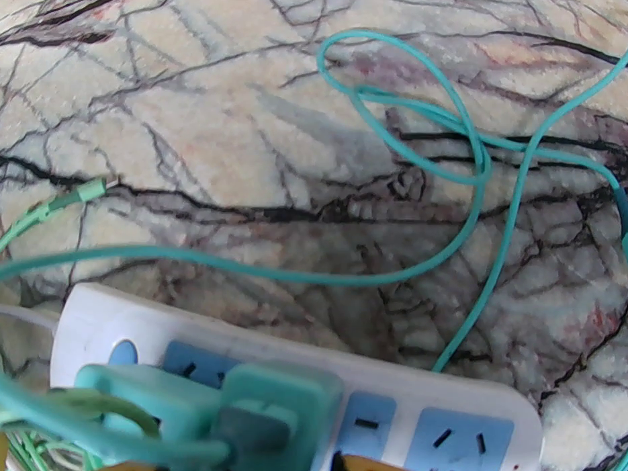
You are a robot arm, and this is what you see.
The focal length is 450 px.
In the camera view, which side of the white power strip, right or left, faces toward the gripper?
Answer: right
In the camera image, the teal plug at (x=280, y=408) is present on which side of the white power strip: right or left?
Answer: right
If I tell someone to run a cable straight from the camera to one object, which needs less cable, the teal plug or the white power strip?
Answer: the teal plug
